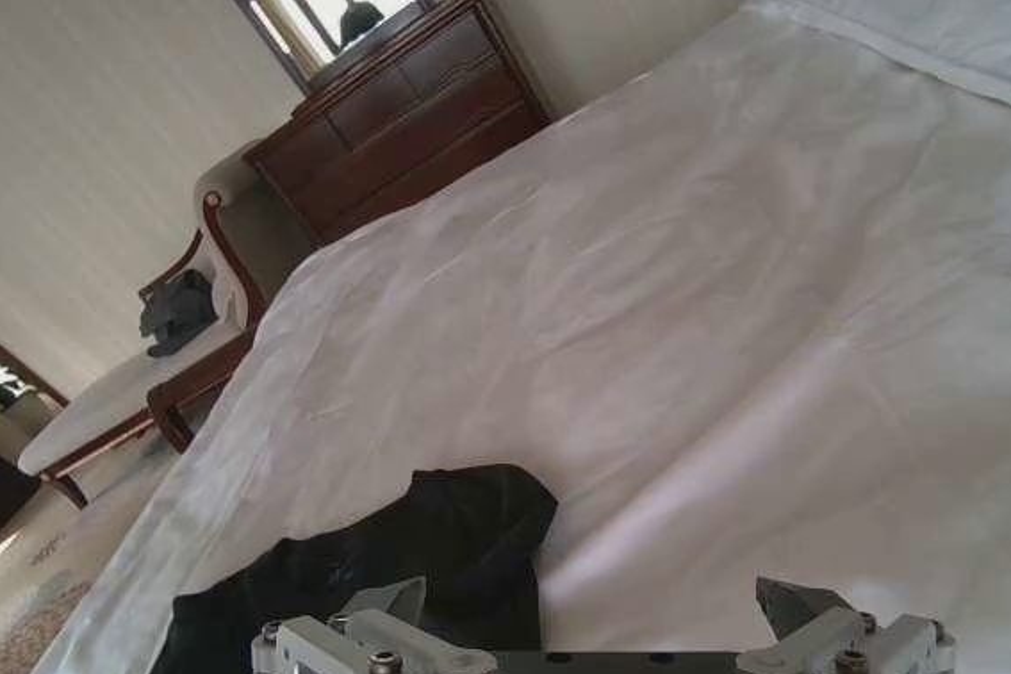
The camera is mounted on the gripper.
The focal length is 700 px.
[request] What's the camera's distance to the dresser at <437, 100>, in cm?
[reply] 274.2 cm.
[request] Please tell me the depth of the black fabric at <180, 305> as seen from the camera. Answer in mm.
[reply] 3170 mm.
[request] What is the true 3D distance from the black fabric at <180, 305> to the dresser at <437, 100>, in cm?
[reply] 151.3 cm.
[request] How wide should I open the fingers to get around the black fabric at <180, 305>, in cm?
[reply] 28.5 cm.
